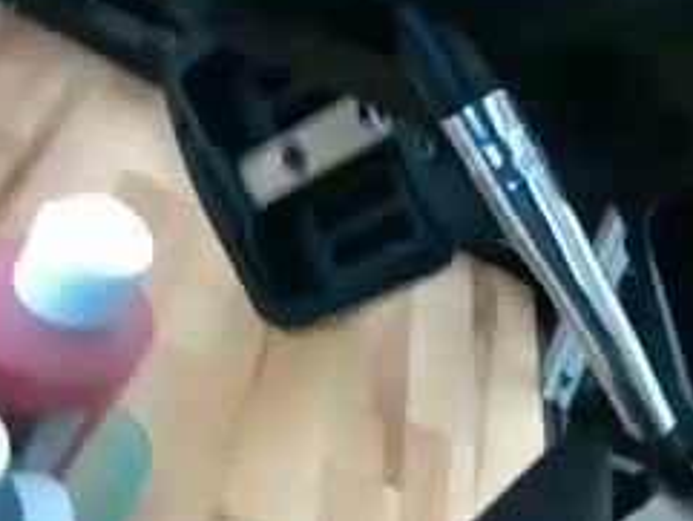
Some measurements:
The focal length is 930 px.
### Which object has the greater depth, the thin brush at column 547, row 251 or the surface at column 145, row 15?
surface at column 145, row 15

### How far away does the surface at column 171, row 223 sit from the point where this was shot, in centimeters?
52.0

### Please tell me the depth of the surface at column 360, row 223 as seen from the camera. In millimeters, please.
185

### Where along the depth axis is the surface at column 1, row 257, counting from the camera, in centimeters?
26.4

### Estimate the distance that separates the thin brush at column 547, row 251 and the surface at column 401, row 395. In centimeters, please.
42.1

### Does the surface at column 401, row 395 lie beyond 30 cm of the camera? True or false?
true

